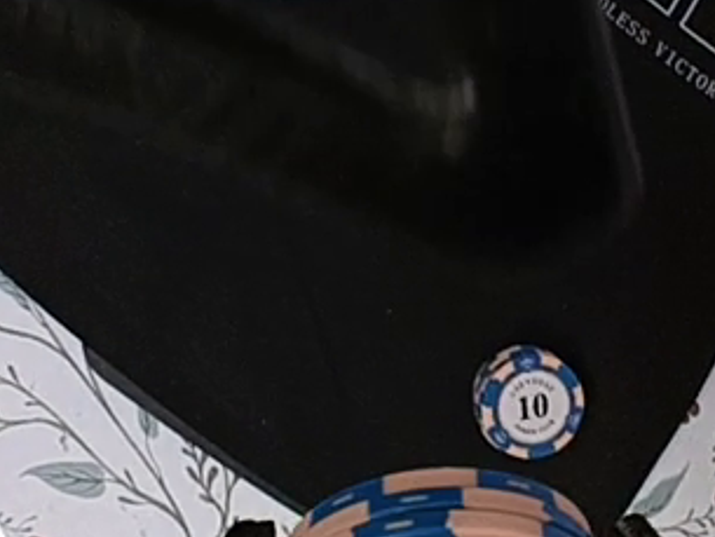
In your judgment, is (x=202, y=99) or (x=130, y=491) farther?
(x=130, y=491)

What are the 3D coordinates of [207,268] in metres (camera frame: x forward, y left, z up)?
(0.299, 0.056, -0.001)

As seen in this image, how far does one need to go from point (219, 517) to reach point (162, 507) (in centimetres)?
2.2

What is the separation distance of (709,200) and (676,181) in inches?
0.67

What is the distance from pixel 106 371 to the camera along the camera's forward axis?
0.296m

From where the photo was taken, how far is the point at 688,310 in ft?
1.027

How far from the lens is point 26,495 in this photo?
291 mm

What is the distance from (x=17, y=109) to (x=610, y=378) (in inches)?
10.18

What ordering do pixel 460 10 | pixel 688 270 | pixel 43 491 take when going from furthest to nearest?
1. pixel 688 270
2. pixel 43 491
3. pixel 460 10

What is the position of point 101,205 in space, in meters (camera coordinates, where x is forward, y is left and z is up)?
(0.295, 0.098, 0.022)

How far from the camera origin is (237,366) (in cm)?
29.8

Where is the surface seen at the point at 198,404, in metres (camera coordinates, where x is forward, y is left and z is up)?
(0.296, 0.060, -0.052)

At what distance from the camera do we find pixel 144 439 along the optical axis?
0.297 meters

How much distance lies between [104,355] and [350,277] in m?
0.099

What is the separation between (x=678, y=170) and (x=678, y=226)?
24 millimetres

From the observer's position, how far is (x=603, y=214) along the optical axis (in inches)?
2.39

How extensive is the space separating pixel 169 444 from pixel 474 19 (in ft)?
0.899

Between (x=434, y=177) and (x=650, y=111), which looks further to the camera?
(x=650, y=111)

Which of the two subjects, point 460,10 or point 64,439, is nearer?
point 460,10

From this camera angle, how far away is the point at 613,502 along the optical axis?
30.6 cm

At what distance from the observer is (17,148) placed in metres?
0.291

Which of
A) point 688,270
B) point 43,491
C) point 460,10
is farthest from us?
point 688,270

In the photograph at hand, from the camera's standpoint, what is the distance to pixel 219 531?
0.299 m
